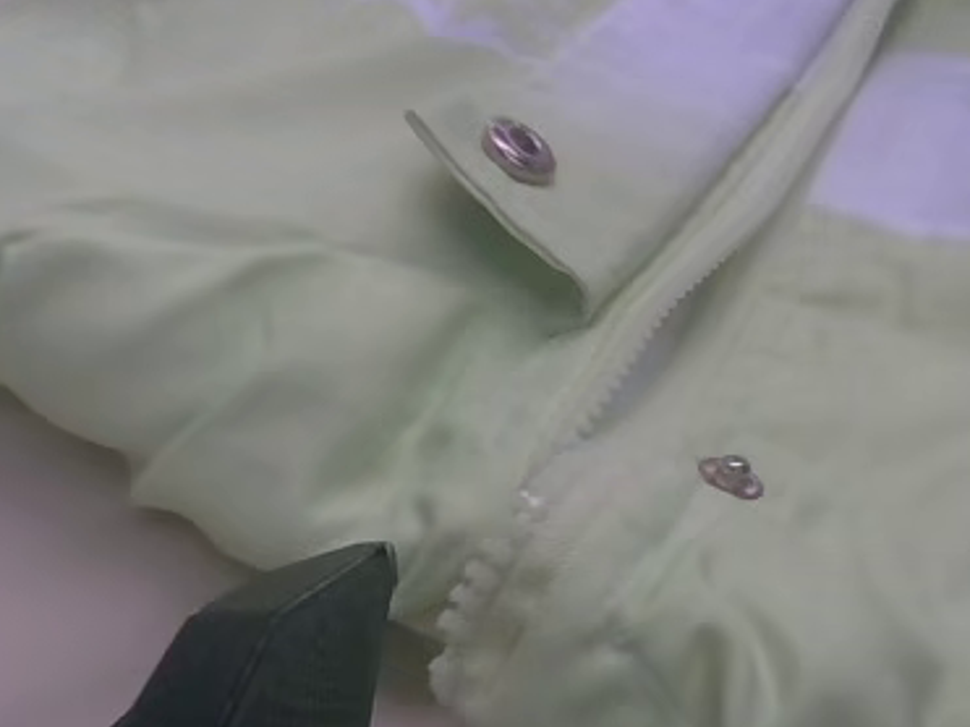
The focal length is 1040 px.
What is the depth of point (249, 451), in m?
0.14
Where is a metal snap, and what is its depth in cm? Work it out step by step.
Location: (518, 147)
Opposite edges: (487, 124), (552, 180)
Size in the image = sqrt((552 - 487)^2 + (180 - 124)^2) = 86 px
Real size: about 1.4 cm
Depth = focal length * real size / size in the image = 1040 * 1.4 / 86 = 16.9 cm
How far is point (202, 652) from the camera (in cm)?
7.2
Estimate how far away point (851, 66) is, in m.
0.20
